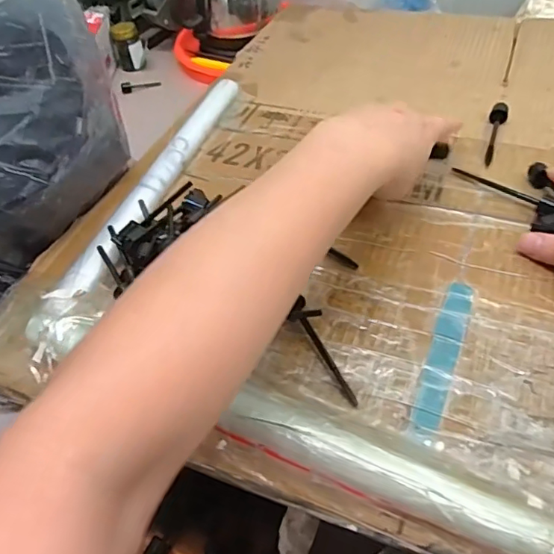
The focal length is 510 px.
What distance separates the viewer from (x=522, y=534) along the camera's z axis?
214 millimetres

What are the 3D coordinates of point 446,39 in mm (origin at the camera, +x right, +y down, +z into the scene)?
(193, -270, 586)

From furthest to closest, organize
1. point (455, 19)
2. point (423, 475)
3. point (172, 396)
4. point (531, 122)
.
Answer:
point (455, 19) > point (531, 122) > point (423, 475) > point (172, 396)

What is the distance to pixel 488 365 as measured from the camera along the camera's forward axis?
0.950ft

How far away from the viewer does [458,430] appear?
0.27m

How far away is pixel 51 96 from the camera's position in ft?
1.21

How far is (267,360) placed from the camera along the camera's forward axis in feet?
1.00

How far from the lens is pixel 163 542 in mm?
363

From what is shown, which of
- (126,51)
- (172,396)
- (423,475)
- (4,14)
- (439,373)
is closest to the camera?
(172,396)

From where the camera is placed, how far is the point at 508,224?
361 mm

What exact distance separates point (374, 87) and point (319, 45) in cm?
11.7

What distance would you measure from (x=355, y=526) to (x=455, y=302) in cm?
14.9

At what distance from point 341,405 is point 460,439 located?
2.43 inches

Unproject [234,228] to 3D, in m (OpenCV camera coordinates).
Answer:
(-0.019, -0.021, 0.224)

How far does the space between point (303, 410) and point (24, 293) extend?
0.710 ft

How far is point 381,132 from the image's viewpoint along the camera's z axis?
291mm

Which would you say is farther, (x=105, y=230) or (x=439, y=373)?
(x=105, y=230)

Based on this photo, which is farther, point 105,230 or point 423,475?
point 105,230

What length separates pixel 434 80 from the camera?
0.53 m

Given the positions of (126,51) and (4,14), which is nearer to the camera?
(4,14)

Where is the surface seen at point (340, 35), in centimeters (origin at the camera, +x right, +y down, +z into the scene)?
(7.7, -29.3, 62.4)

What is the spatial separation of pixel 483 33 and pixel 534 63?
0.08 m

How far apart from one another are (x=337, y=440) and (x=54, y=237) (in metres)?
0.28
